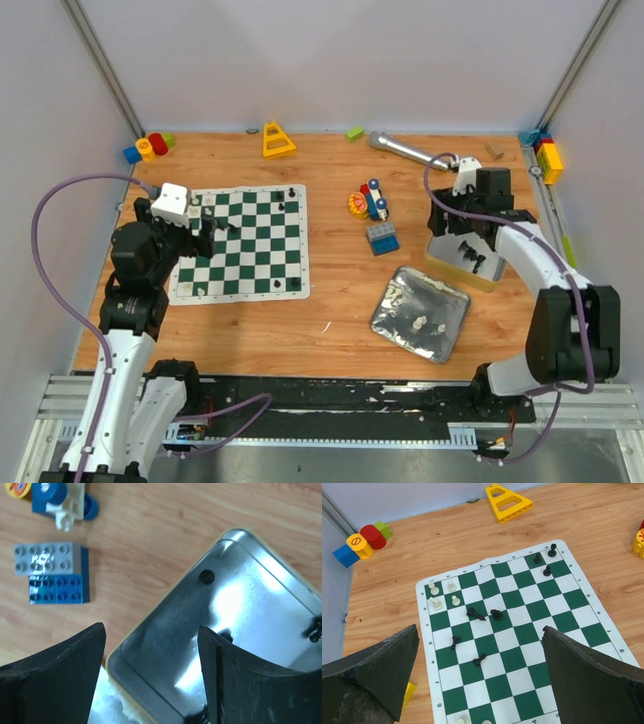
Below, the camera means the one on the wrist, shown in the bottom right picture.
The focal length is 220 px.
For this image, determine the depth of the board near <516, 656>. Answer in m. About 0.370 m.
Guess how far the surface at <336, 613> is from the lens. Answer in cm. About 47.2 cm.
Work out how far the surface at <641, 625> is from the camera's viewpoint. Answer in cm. About 36.8 cm.
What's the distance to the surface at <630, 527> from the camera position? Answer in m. About 0.468 m.
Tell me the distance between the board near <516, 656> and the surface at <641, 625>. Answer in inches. About 8.6 in.
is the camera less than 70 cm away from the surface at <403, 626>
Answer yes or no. Yes.
